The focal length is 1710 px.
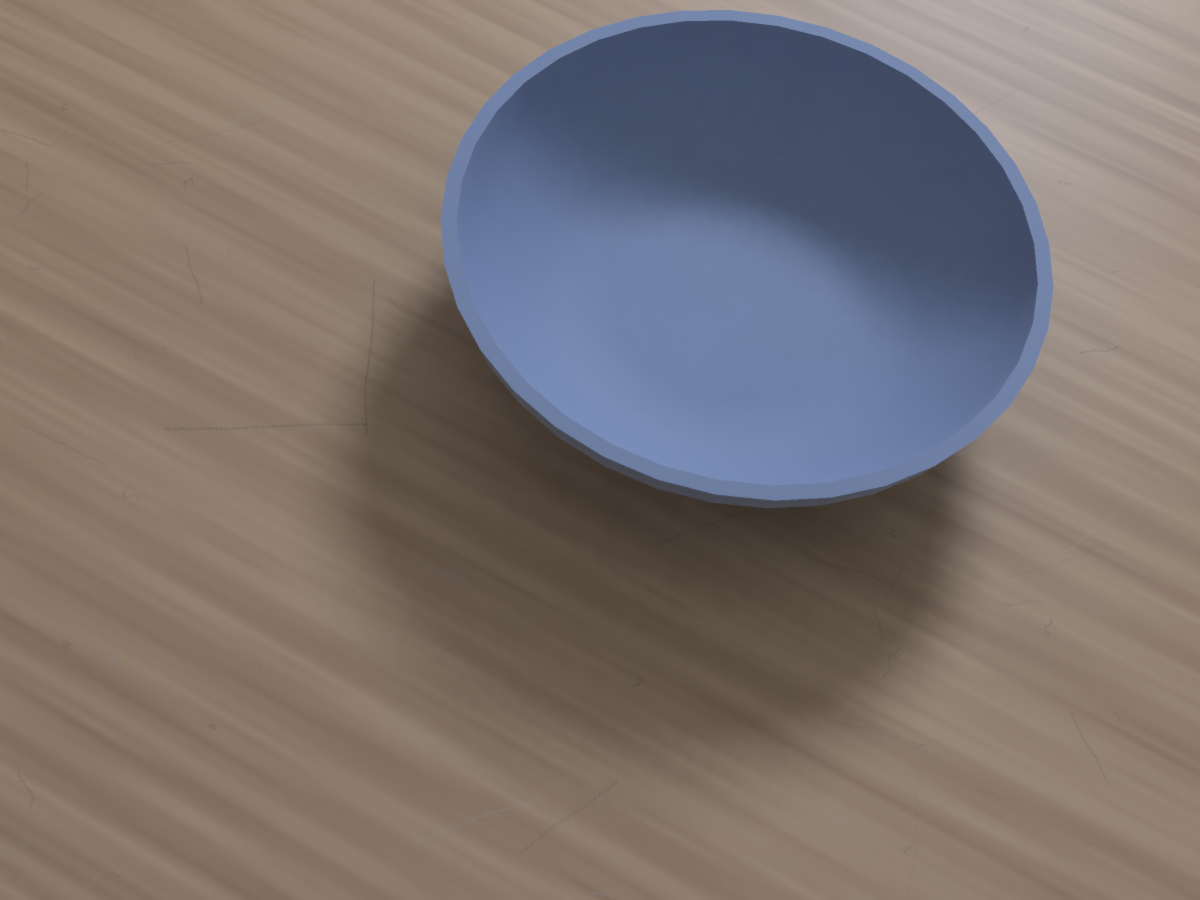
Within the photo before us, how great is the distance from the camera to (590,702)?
30.2cm

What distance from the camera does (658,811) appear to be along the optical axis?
0.293 metres

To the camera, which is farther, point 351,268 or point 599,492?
point 351,268

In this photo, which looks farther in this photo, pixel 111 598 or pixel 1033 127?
pixel 1033 127

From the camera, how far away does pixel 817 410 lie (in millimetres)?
334

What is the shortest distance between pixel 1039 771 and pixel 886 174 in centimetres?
12.8

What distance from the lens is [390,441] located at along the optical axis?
0.326 meters

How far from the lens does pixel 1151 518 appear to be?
33.3cm

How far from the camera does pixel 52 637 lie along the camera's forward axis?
0.299 metres

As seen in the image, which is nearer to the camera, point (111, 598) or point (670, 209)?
point (111, 598)

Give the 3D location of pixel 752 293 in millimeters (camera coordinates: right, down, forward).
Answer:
(31, -32, 348)

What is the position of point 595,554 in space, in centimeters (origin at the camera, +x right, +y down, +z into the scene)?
(-0.1, 1.9, 31.7)

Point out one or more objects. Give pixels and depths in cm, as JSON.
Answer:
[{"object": "bowl", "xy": [746, 257], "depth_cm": 35.2}]

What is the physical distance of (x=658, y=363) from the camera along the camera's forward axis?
0.336 meters

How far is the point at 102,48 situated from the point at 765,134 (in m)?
0.145

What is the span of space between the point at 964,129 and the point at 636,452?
0.320 ft

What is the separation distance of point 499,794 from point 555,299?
10.2 cm

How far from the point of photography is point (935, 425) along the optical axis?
32.1 centimetres
